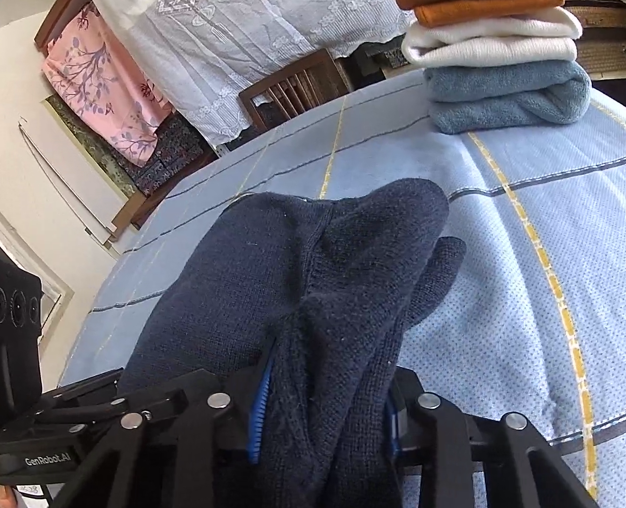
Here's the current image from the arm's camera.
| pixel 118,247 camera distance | 129 cm |
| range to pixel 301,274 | 13 cm |
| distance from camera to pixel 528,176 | 16 cm |
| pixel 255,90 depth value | 92 cm |
